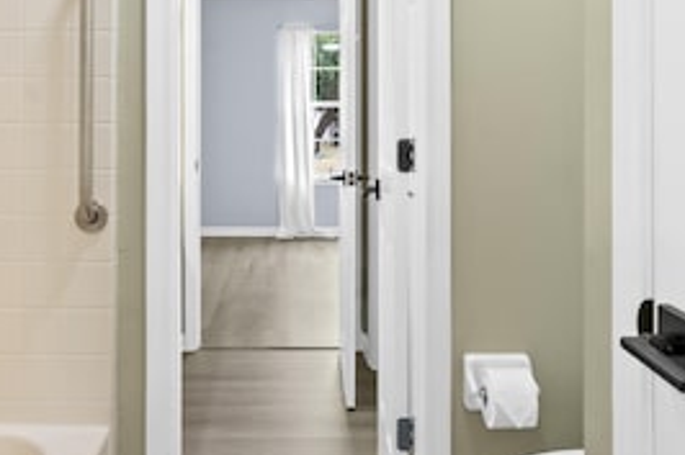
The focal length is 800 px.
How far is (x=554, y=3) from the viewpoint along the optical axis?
2001mm

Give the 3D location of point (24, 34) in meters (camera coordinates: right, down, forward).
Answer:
(-0.79, -0.48, 1.89)

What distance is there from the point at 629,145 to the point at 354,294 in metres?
2.47

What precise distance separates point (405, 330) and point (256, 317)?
278 cm

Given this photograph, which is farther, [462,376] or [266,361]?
[266,361]

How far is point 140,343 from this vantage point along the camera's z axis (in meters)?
2.03

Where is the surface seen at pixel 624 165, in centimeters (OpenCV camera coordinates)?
(34, -8, 101)

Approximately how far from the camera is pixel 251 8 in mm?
8044

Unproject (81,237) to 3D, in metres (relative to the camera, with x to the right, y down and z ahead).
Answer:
(-0.65, 0.02, 1.96)

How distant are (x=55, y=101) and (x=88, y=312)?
1.74 feet

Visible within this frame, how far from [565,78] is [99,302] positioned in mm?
1286

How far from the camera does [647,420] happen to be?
1010mm

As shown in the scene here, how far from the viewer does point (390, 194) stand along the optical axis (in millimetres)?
2415

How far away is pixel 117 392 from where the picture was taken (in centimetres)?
204

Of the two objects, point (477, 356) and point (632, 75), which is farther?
point (477, 356)

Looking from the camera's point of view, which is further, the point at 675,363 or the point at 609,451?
the point at 609,451

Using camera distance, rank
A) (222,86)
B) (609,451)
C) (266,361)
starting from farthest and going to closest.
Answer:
(222,86)
(266,361)
(609,451)

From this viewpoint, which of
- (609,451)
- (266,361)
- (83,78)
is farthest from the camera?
(266,361)

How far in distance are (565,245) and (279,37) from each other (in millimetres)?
6451

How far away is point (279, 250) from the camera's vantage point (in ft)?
24.7

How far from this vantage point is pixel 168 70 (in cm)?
195

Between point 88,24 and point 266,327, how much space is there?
9.99ft

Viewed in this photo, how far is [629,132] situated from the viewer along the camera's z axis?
1.00 metres
